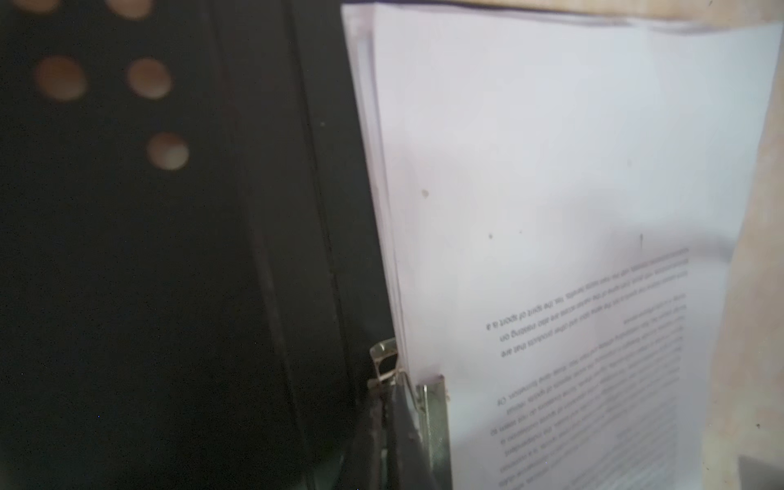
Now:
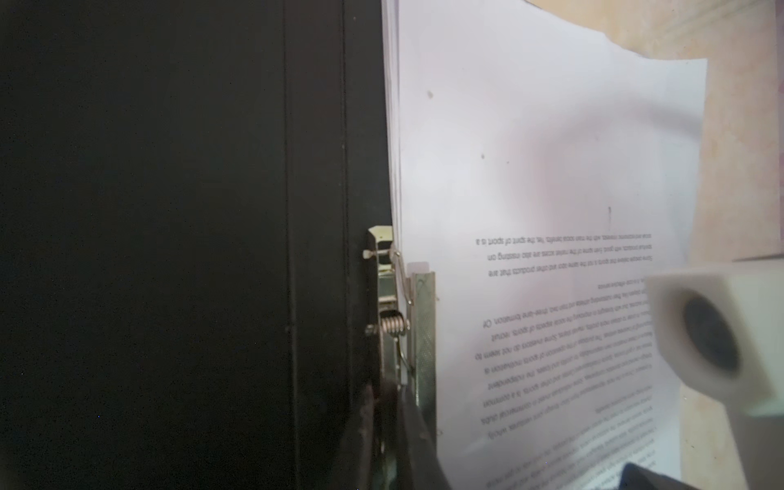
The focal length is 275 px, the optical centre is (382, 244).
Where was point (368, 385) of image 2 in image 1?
moved
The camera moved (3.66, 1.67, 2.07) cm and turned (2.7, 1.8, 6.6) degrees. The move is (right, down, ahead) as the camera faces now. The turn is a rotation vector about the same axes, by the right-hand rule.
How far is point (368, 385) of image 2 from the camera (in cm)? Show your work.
In image 1: it moved, so can't triangulate
Estimated depth ≈ 9.2 cm
